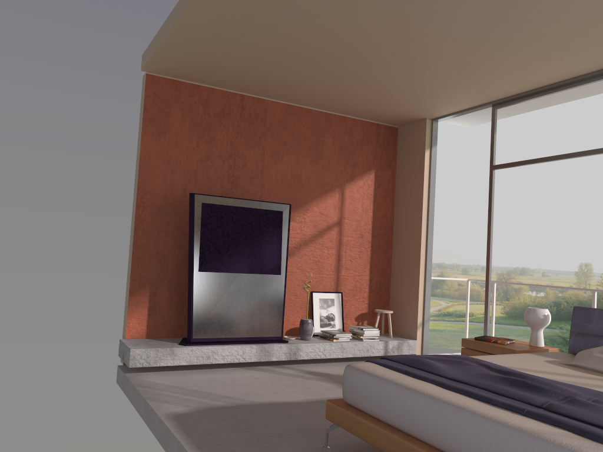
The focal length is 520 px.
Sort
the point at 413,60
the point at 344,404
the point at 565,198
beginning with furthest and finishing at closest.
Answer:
the point at 565,198
the point at 413,60
the point at 344,404

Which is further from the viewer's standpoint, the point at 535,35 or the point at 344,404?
the point at 535,35

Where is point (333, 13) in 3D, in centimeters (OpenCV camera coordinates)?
(25, -167, 408)

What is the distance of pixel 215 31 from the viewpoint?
14.9 ft

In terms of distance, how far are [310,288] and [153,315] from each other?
196 cm

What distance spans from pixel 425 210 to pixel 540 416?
15.1 ft

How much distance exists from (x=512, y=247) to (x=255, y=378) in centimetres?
1974

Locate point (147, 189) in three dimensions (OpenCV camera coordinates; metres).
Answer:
(-1.67, -0.40, 5.67)

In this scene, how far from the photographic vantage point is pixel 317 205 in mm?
6690

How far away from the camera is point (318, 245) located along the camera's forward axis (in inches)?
263

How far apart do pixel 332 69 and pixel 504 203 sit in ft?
63.6

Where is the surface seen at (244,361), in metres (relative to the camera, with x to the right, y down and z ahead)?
(-0.61, 1.43, 5.54)

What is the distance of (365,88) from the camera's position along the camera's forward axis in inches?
229

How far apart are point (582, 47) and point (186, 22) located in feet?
11.0

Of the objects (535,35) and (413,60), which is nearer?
(535,35)

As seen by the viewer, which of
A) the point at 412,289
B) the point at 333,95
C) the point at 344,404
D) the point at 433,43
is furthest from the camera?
the point at 412,289

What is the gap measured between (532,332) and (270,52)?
353cm

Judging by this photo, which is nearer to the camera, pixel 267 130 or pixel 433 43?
pixel 433 43

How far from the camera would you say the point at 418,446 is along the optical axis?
268 centimetres

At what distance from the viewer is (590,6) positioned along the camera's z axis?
3755 millimetres

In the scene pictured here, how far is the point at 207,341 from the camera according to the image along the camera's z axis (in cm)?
545

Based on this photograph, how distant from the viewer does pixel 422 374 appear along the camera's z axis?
122 inches

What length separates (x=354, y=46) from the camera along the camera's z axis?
469cm
